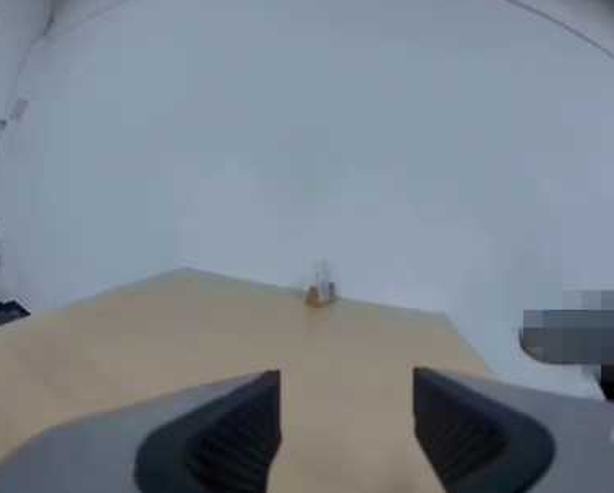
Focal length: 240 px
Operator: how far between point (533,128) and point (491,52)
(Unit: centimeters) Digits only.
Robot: 32.7
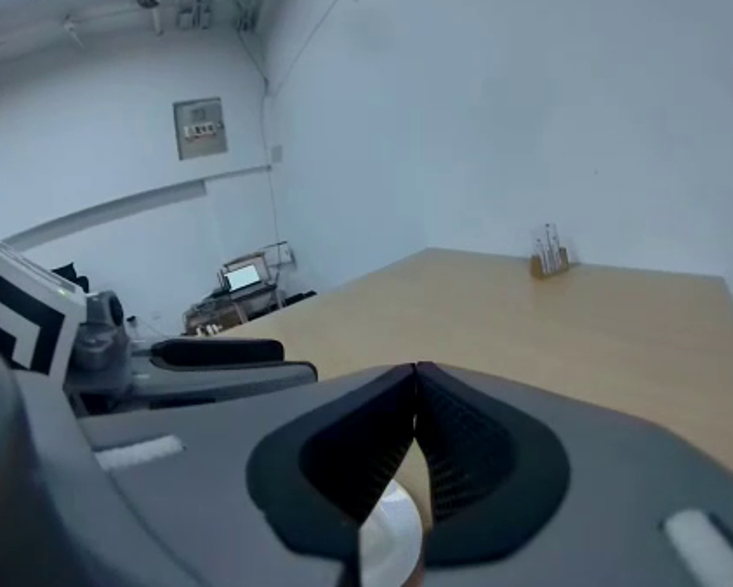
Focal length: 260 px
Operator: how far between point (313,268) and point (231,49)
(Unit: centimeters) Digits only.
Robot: 225.7
